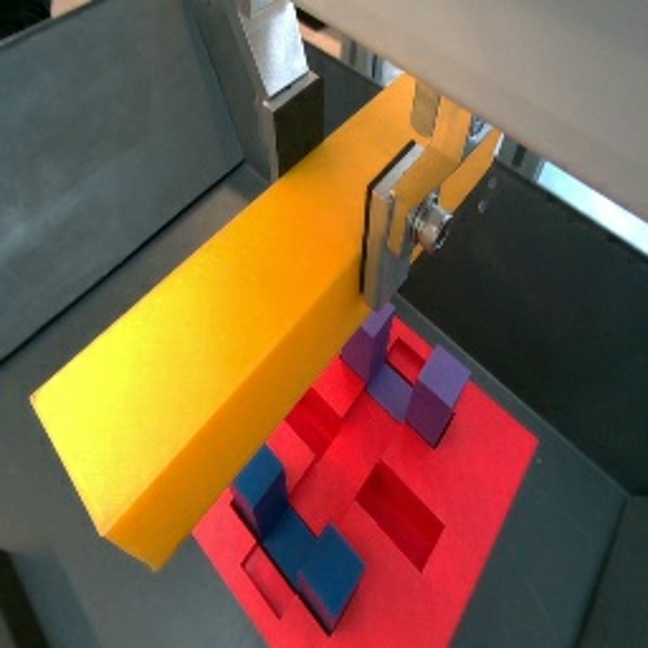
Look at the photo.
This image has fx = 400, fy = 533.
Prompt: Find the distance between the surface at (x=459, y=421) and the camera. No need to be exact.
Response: 34 centimetres

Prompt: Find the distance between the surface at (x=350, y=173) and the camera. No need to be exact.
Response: 14 centimetres

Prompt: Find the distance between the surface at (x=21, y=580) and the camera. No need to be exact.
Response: 33 centimetres

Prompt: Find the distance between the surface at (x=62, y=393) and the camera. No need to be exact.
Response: 10 centimetres

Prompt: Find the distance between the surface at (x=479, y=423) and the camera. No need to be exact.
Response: 34 centimetres

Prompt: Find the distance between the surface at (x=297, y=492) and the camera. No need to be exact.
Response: 32 centimetres

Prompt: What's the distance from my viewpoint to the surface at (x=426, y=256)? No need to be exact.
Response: 41 centimetres

